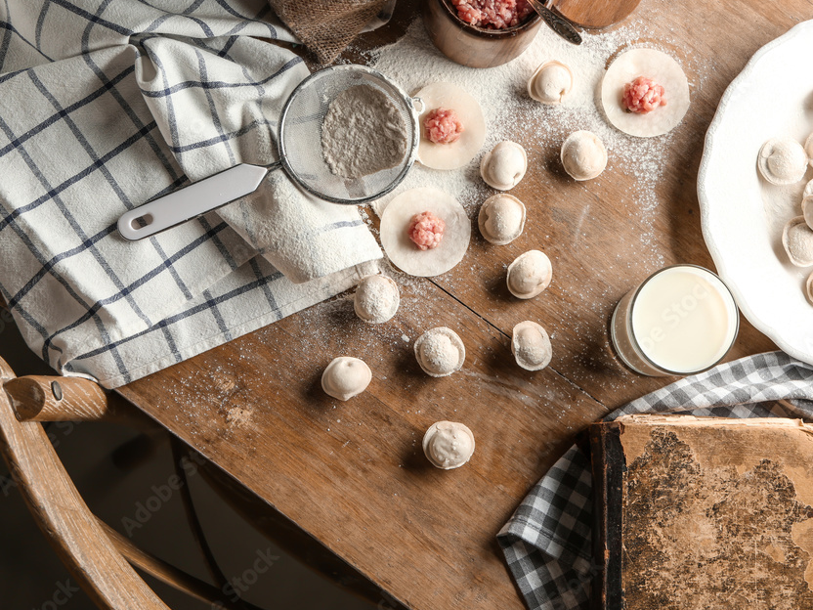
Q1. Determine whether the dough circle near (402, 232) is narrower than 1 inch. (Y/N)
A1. N

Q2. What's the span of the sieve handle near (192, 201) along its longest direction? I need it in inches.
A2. My estimate is 4.4 inches.

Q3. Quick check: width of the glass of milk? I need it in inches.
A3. The glass of milk: about 2.9 inches.

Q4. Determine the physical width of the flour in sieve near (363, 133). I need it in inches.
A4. 2.3 inches

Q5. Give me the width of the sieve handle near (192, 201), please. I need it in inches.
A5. Around 0.8 inches across.

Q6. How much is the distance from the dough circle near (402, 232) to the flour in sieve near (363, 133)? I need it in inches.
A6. Just about 2.8 inches.

